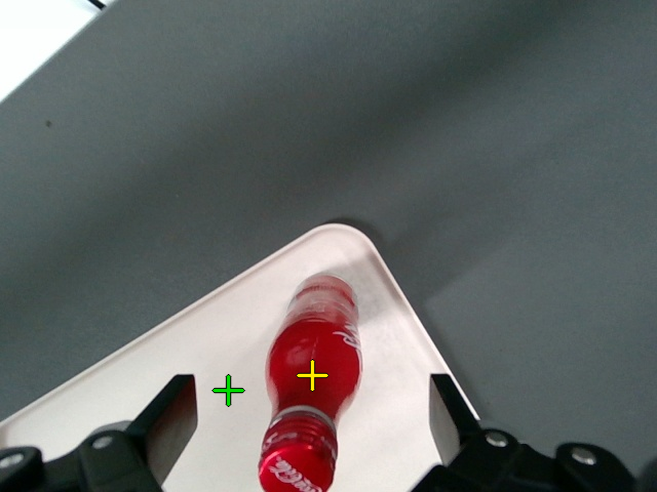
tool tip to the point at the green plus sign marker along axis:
16 cm
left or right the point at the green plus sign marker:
Left
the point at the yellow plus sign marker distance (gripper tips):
2 cm
